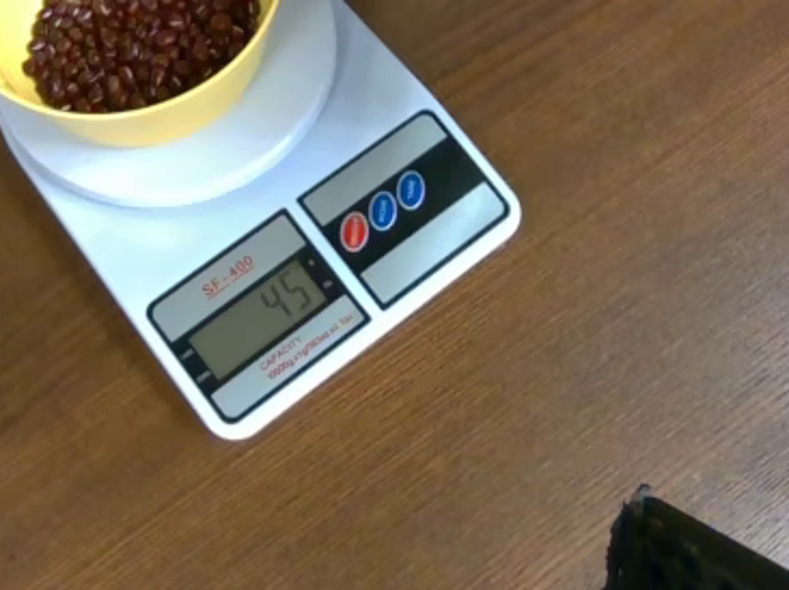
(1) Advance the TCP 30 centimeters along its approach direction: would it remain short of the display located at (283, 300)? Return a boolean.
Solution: False
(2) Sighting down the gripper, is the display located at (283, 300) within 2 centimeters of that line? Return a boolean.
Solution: False
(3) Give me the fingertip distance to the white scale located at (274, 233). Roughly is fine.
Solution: 19 centimeters
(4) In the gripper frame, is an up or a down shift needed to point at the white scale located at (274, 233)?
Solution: Down
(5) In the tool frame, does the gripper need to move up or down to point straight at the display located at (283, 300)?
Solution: Down
